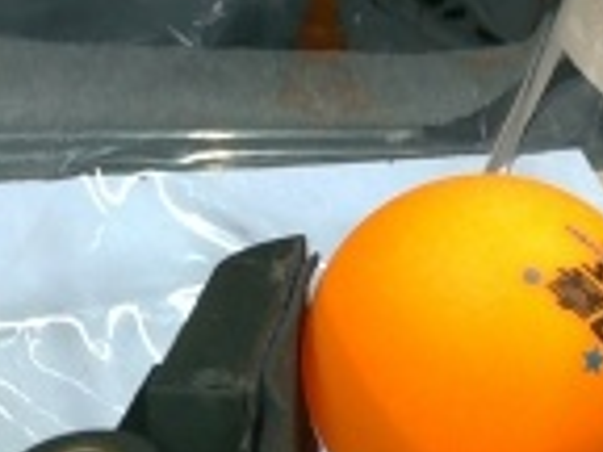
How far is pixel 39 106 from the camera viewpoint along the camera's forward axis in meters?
0.350

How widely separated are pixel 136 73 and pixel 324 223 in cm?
11.7

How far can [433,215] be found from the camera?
9.2cm

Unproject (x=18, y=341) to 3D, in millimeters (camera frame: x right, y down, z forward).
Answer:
(-104, 43, 352)

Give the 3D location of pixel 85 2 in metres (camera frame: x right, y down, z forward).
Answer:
(-0.068, -0.072, 0.304)

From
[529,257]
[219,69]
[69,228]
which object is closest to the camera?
[529,257]

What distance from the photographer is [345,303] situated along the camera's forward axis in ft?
0.299

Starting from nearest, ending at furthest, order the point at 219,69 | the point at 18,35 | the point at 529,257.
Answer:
the point at 529,257 < the point at 18,35 < the point at 219,69

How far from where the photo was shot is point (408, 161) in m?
0.462

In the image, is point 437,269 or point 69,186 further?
point 69,186

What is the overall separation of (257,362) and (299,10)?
10.63 inches

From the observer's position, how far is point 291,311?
92mm

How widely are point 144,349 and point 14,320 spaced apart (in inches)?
1.95

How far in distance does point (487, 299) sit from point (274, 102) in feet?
1.027

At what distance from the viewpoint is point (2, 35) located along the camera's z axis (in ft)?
0.989

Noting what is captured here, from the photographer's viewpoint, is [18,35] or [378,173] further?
[378,173]

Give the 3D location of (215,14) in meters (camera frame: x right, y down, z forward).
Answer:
(-0.029, -0.074, 0.327)

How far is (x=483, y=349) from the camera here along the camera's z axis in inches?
3.25

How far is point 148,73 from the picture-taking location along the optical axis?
0.350 meters

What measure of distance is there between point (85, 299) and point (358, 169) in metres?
0.150

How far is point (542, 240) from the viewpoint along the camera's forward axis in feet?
0.286

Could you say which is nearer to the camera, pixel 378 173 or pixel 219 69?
pixel 219 69

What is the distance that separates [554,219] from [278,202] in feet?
1.103
